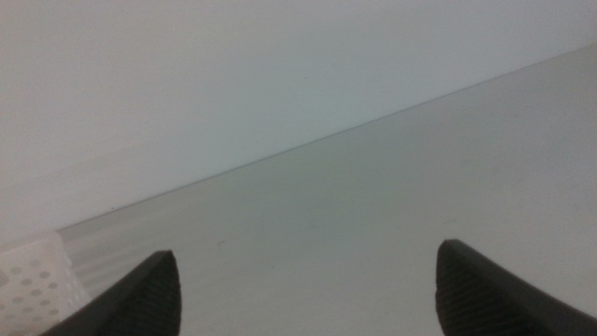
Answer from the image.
[request] Please estimate the fingertips' distance from the white dustbin at pixel (44,294).
[reply] Approx. 36.0 centimetres.
